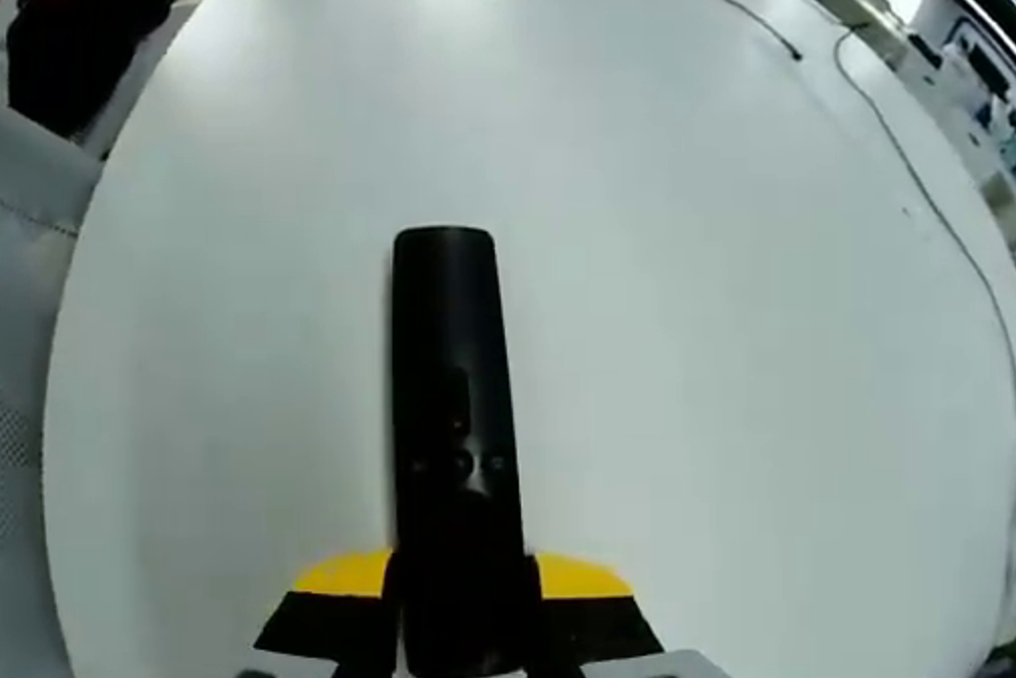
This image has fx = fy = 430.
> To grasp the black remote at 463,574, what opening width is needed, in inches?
roughly 1.4 inches
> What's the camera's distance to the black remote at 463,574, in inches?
roughly 4.1 inches
